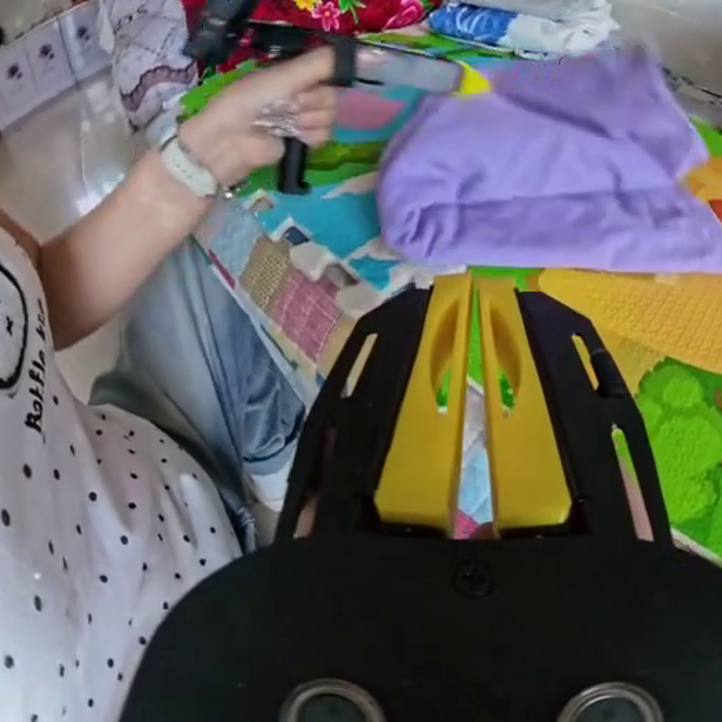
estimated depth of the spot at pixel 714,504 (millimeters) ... 177
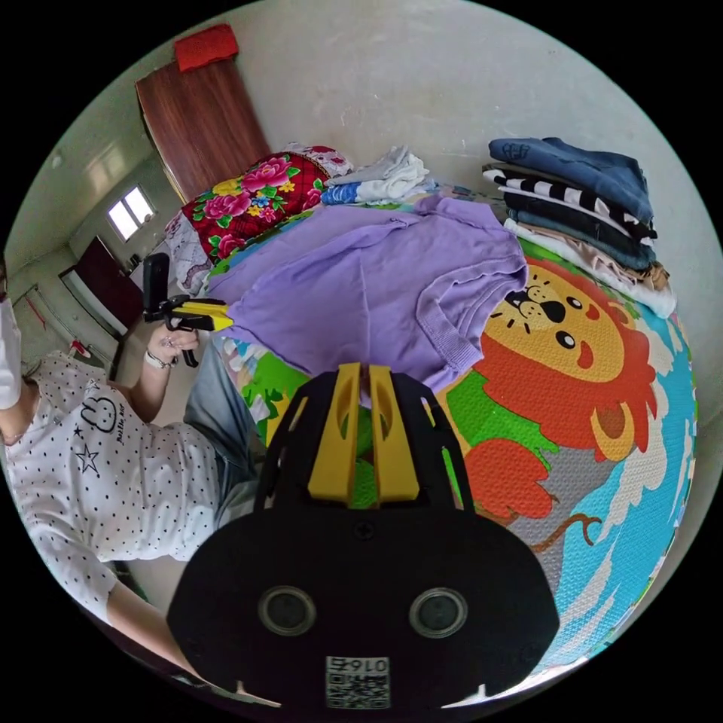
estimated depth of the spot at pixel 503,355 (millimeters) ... 246
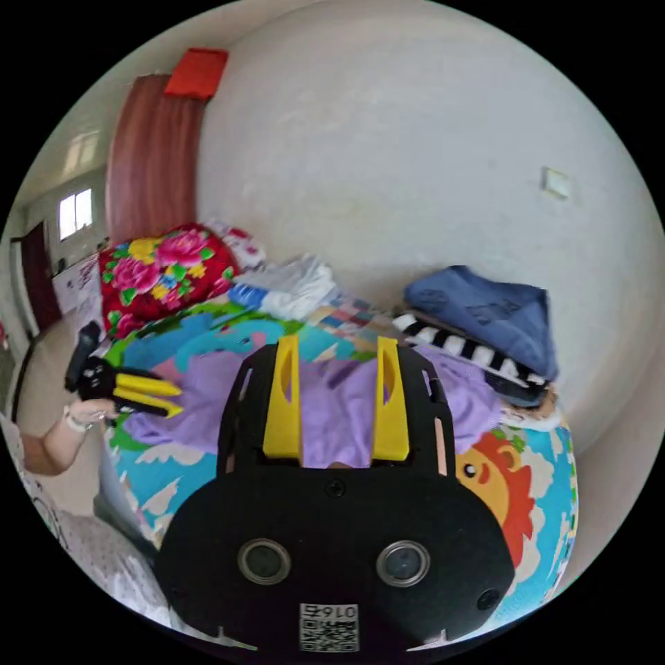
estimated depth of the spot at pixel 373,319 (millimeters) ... 842
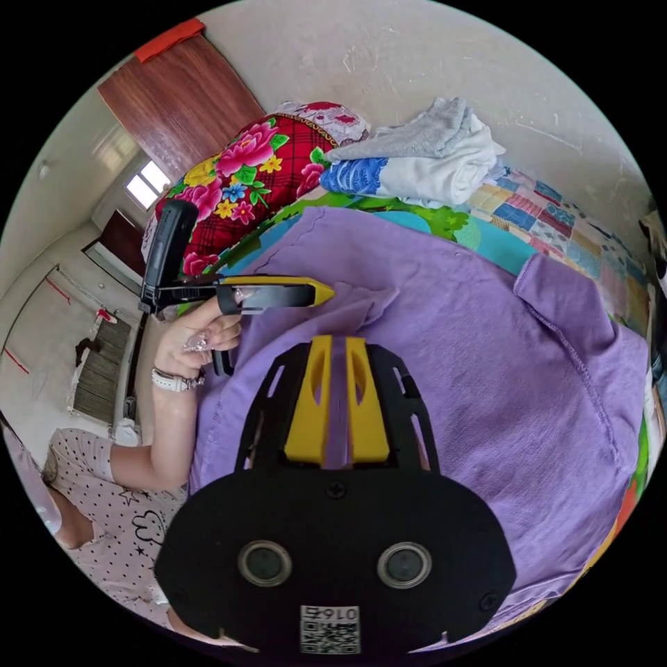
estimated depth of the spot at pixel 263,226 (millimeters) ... 544
